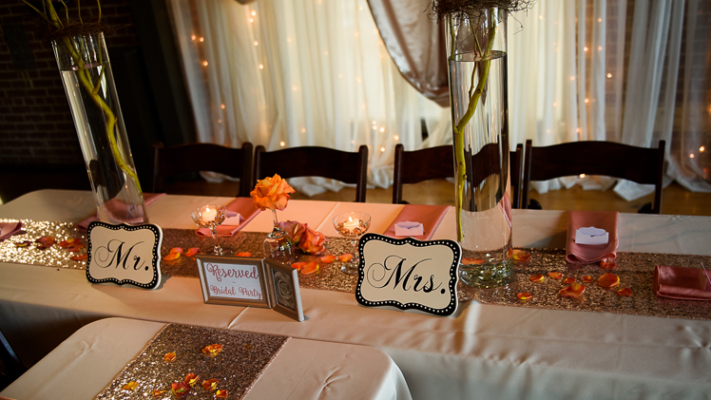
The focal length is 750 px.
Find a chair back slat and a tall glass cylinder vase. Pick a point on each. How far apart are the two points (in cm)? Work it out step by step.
Chair back slat: at (315, 165), depth: about 261.3 cm
Tall glass cylinder vase: at (481, 143), depth: about 169.5 cm
Offset across the image: about 44.5 cm
Depth offset = 261.3 - 169.5 = 91.8 cm
Straight-line distance = sqrt(offset across the image^2 + depth offset^2) = sqrt(44.5^2 + 91.8^2) = 102.0 cm
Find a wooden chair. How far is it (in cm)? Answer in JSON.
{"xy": [596, 164], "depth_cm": 237.2}
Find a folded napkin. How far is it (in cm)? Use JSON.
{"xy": [118, 206], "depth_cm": 218.9}
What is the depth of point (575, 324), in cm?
164.3
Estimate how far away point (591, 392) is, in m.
1.521
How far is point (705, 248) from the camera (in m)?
1.881
